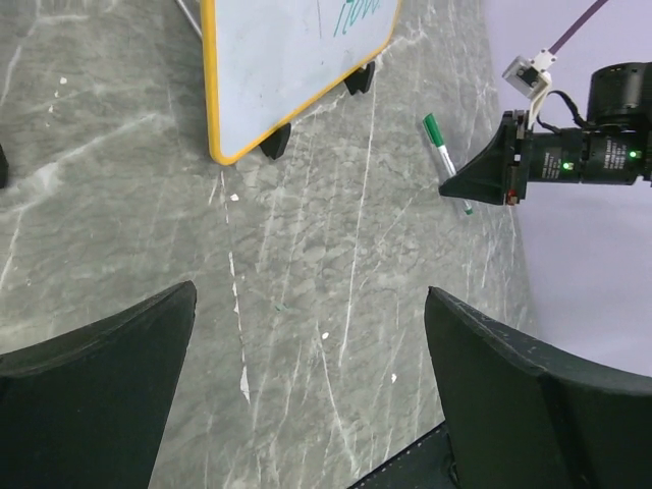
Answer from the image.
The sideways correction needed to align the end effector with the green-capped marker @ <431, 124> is 139 millimetres right.
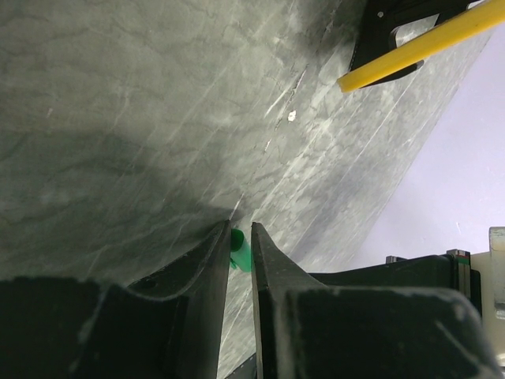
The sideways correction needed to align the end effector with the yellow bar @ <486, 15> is 61 millimetres right.
